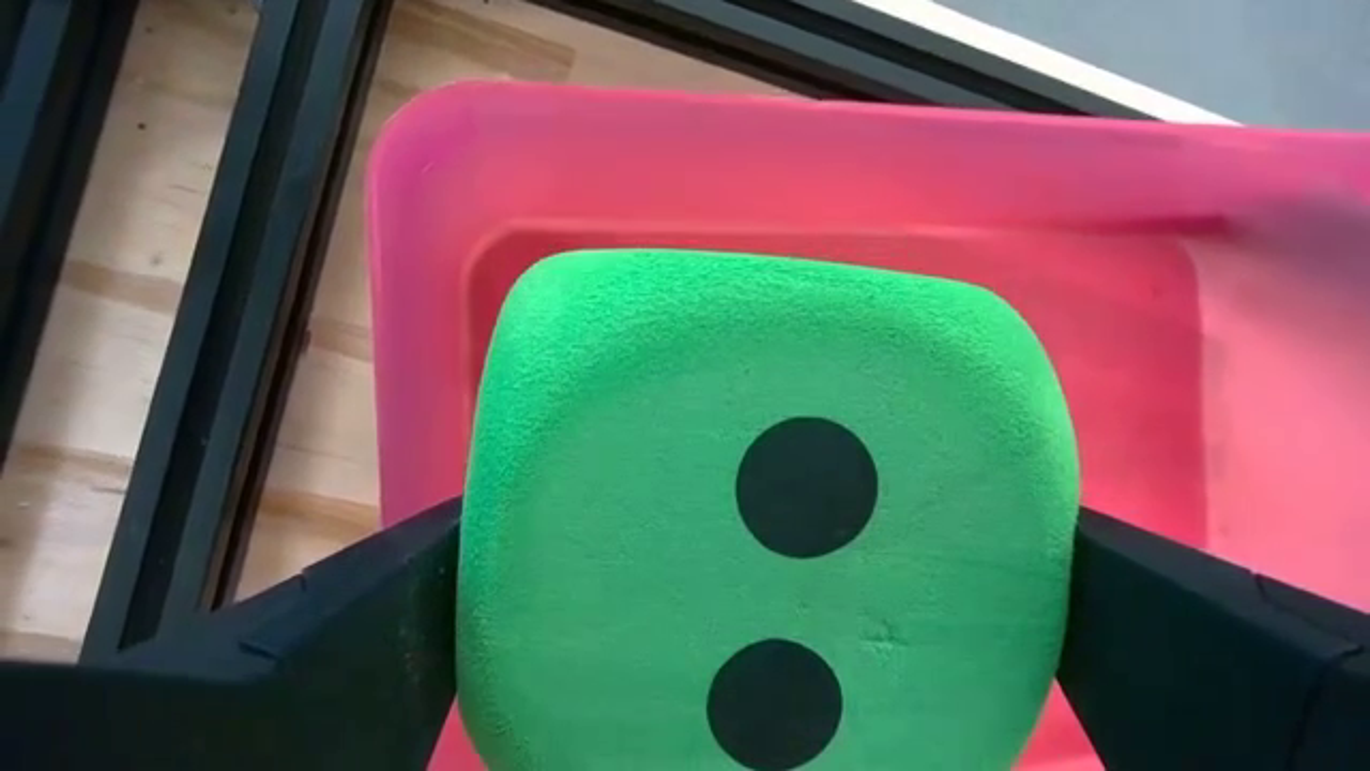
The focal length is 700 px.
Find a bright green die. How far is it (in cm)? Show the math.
Position in the image: (760, 536)
Endpoints: (465, 510), (1073, 510)
Size in the image = 1073 - 465 = 608 px
Physical size: about 7.3 cm
Depth = focal length * physical size / size in the image = 700 * 7.3 / 608 = 8.4 cm
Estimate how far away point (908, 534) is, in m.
0.083
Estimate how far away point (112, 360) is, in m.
0.166
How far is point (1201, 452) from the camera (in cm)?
22.8
